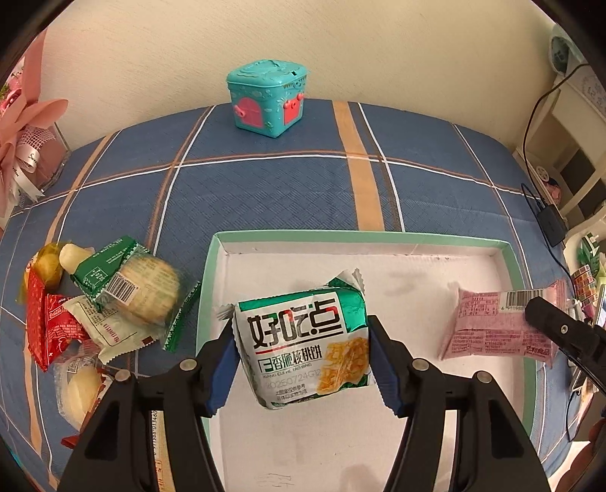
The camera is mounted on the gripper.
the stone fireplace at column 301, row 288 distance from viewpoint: Not in the image
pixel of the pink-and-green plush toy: Not visible
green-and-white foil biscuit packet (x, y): column 303, row 341
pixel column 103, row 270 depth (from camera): 132 millimeters
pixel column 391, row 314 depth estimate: 169 millimeters
